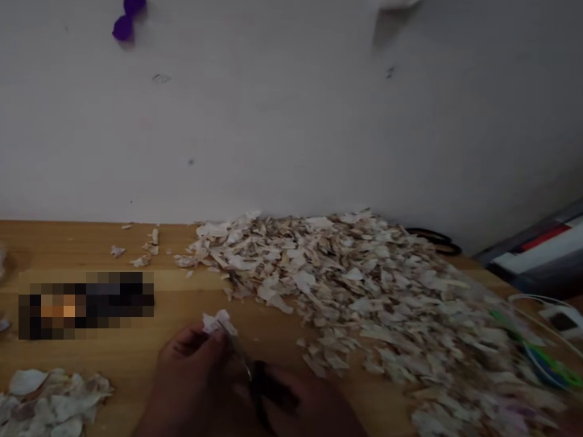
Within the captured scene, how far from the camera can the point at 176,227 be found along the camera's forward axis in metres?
0.49

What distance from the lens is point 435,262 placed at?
2.017ft

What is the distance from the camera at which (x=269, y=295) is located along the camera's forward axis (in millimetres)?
431

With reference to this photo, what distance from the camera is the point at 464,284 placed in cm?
58.4

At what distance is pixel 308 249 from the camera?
1.768 feet

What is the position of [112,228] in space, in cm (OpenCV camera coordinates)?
(-33.7, 2.9, 42.3)

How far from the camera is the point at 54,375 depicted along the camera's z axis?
0.675 feet

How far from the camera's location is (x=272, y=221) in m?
0.59

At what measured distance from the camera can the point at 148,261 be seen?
390 mm

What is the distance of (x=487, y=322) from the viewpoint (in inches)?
22.05

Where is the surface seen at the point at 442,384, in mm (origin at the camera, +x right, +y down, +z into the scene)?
(165, 269, 429)

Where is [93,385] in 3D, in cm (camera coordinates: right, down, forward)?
(-19.8, 24.0, 22.1)
